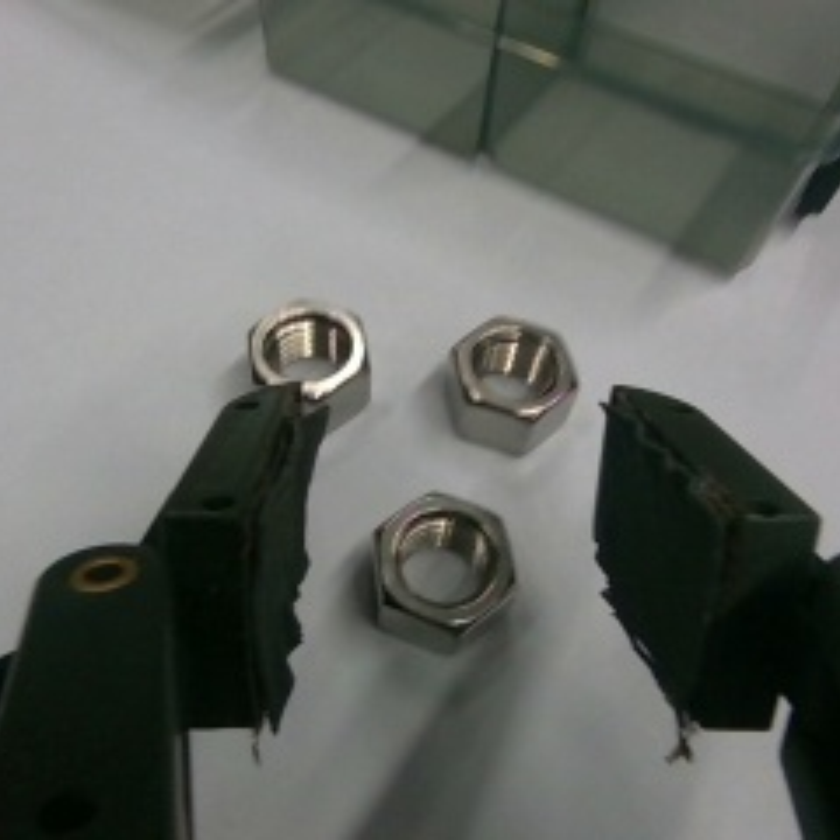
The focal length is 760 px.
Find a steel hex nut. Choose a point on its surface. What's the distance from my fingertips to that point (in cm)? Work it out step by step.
Where the fingertips would meet: at (450, 470), depth ≈ 11.4 cm
Steel hex nut: at (306, 341), depth ≈ 14.1 cm
Forward = object depth - fingertip depth = 14.1 - 11.4 = 2.7 cm
Right of the fingertips ≈ -2.4 cm
Down from the fingertips ≈ -2.2 cm
Distance = √(forward² + right² + down²) = √(2.7² + (-2.4)² + (-2.2)²) = 4.2 cm
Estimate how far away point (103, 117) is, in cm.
18.4
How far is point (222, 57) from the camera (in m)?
0.197
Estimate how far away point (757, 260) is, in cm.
16.5
